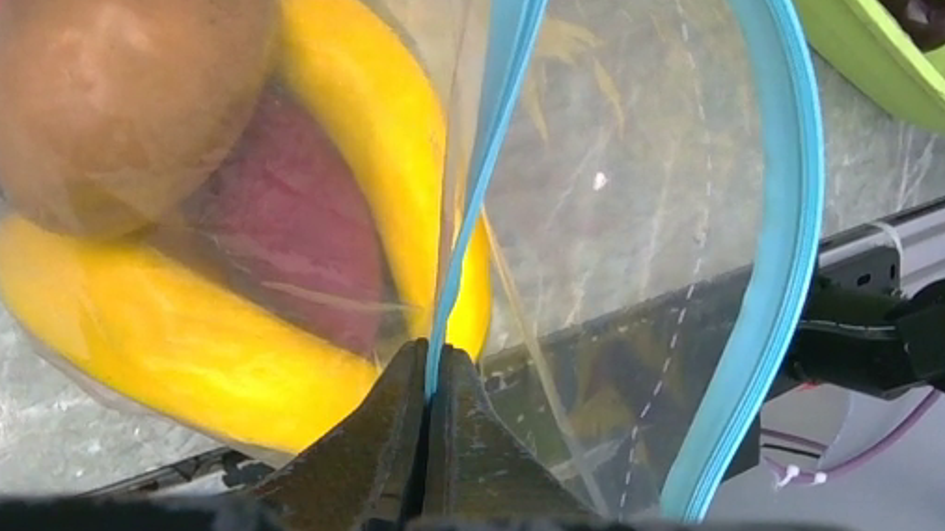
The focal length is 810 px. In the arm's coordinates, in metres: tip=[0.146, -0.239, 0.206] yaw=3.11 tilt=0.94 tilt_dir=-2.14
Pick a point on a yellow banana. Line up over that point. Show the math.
Yellow banana: at (151, 338)
Spot straight below the gripper: (270, 298)
Gap right in the picture: about -0.030 m
Gap up in the picture: about -0.008 m
Picture right, in the arm's axes = (cos(yaw), sin(yaw)) = (cos(3.11), sin(3.11)) = (-1.000, 0.032)
Picture up, in the arm's axes = (-sin(yaw), cos(yaw)) = (-0.032, -1.000)
Move = gap right * picture right + gap up * picture up = -0.030 * (-1.000, 0.032) + (-0.008) * (-0.032, -1.000) = (0.030, 0.007) m
New position = tip + move = (0.146, -0.239) + (0.030, 0.007) = (0.176, -0.232) m
Distance to move = sqrt(0.030^2 + 0.007^2) = 0.031 m
Lined up already (within 0.02 m)? 0.031 >= 0.02, so no
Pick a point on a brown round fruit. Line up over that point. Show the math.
Brown round fruit: at (123, 68)
Spot straight below the gripper: (270, 298)
Gap right in the picture: about -0.039 m
Gap up in the picture: about 0.057 m
Picture right, in the arm's axes = (cos(yaw), sin(yaw)) = (cos(3.11), sin(3.11)) = (-1.000, 0.032)
Picture up, in the arm's axes = (-sin(yaw), cos(yaw)) = (-0.032, -1.000)
Move = gap right * picture right + gap up * picture up = -0.039 * (-1.000, 0.032) + 0.057 * (-0.032, -1.000) = (0.037, -0.058) m
New position = tip + move = (0.146, -0.239) + (0.037, -0.058) = (0.183, -0.297) m
Distance to move = sqrt(0.037^2 + (-0.058)^2) = 0.069 m
Lined up already (within 0.02 m)? 0.069 >= 0.02, so no
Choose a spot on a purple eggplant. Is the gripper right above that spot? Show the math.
Purple eggplant: at (282, 218)
Spot straight below the gripper: (270, 298)
Gap right in the picture: about 0.005 m
Gap up in the picture: about 0.021 m
Picture right, in the arm's axes = (cos(yaw), sin(yaw)) = (cos(3.11), sin(3.11)) = (-1.000, 0.032)
Picture up, in the arm's axes = (-sin(yaw), cos(yaw)) = (-0.032, -1.000)
Move = gap right * picture right + gap up * picture up = 0.005 * (-1.000, 0.032) + 0.021 * (-0.032, -1.000) = (-0.006, -0.021) m
New position = tip + move = (0.146, -0.239) + (-0.006, -0.021) = (0.140, -0.260) m
Distance to move = sqrt((-0.006)^2 + (-0.021)^2) = 0.022 m
Lined up (within 0.02 m)? 0.022 >= 0.02, so no
